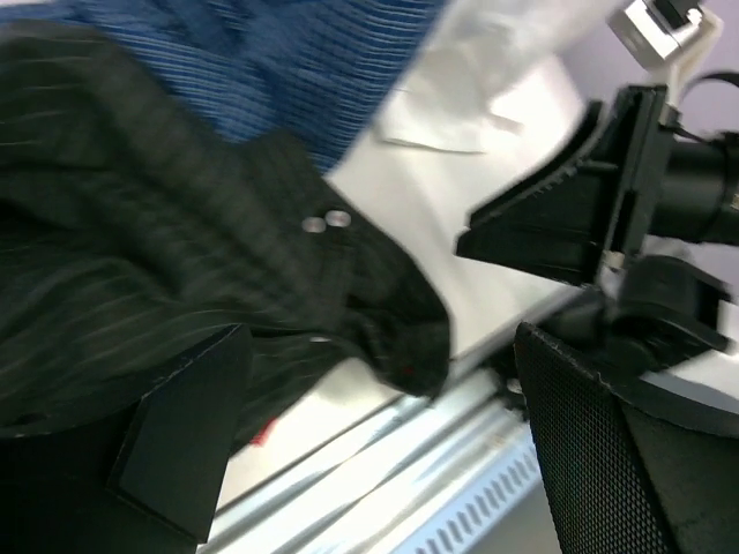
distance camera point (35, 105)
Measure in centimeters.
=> 20.0
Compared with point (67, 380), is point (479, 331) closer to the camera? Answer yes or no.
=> no
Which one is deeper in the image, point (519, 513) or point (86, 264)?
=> point (519, 513)
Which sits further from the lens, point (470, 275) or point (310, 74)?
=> point (470, 275)
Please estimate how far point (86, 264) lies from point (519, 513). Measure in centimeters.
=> 37.3
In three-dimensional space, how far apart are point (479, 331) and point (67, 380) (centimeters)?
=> 32.1
